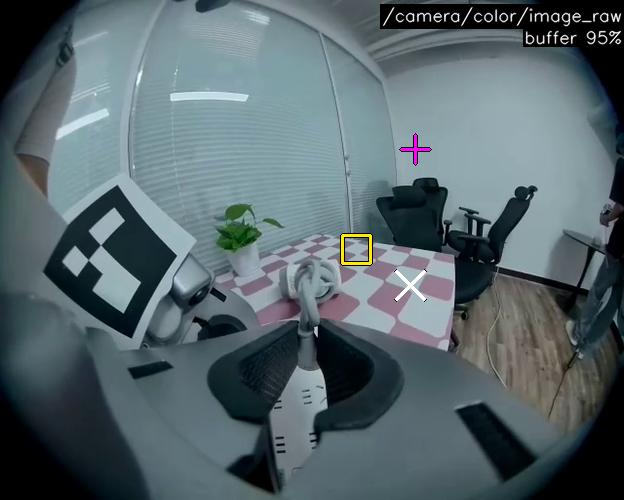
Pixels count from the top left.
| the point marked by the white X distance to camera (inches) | 10.9 |
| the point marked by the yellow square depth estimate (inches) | 19.9 |
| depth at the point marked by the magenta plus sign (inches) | 54.8 |
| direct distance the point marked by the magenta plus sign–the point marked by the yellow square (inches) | 73.1 |
